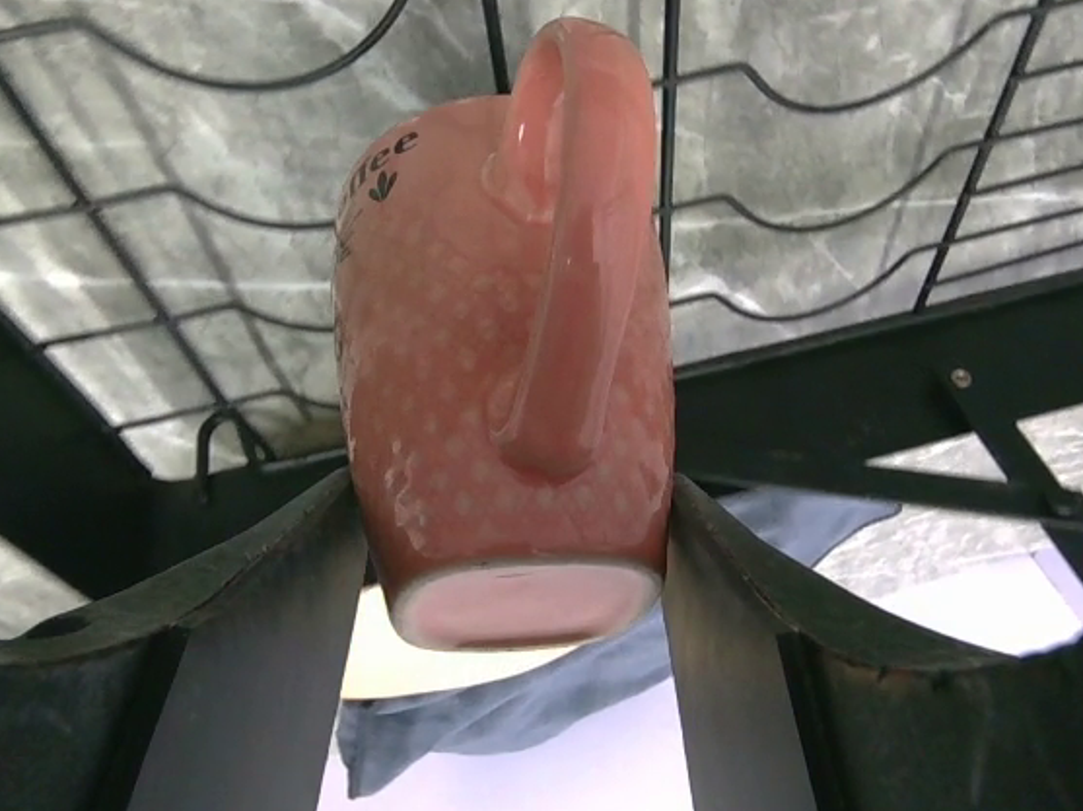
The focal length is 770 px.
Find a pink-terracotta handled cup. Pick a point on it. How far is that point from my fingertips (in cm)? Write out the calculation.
Where the fingertips would meet: at (508, 478), depth: about 14.9 cm
Pink-terracotta handled cup: at (506, 343), depth: about 11.1 cm
Ahead = object depth - fingertip depth = 11.1 - 14.9 = -3.8 cm
Right of the fingertips: about 0.1 cm
Down from the fingertips: about -2.4 cm
Total distance = sqrt(ahead^2 + right^2 + down^2) = sqrt((-3.8)^2 + 0.1^2 + (-2.4)^2) = 4.5 cm
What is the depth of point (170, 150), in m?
0.18
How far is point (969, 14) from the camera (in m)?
0.20
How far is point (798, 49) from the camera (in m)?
0.19
